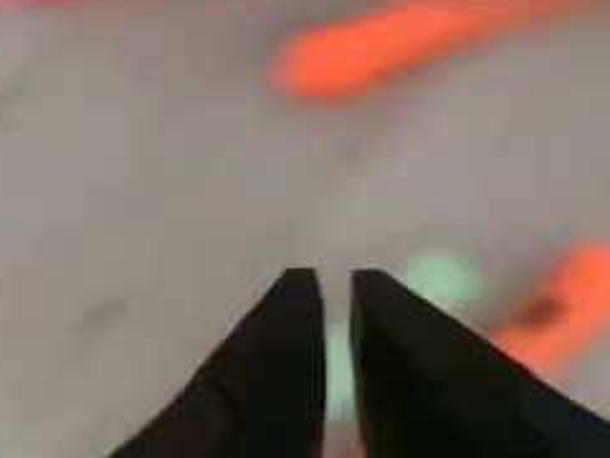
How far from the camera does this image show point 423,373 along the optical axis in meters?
0.077

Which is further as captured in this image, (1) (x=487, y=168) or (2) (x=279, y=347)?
(1) (x=487, y=168)

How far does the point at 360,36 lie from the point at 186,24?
4.7cm

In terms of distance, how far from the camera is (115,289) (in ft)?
0.701

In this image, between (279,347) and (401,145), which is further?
(401,145)

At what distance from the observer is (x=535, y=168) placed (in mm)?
227

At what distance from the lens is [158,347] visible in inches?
8.45

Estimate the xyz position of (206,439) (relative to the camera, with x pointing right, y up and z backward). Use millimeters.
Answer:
(-8, -16, -65)

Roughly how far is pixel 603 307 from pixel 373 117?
79 mm

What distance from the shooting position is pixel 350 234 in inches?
8.70

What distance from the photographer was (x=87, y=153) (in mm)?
213

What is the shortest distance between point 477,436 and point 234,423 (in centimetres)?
1.9

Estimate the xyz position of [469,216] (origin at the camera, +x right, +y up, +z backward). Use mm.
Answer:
(44, 4, -225)

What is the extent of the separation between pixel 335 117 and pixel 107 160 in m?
0.062

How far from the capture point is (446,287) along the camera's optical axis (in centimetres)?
22.4

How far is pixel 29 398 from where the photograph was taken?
0.210 meters

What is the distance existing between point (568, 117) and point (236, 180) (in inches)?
3.66

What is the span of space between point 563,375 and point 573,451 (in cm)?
17.2

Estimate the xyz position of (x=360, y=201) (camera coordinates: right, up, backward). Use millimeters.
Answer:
(14, 8, -221)

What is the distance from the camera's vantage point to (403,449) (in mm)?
84
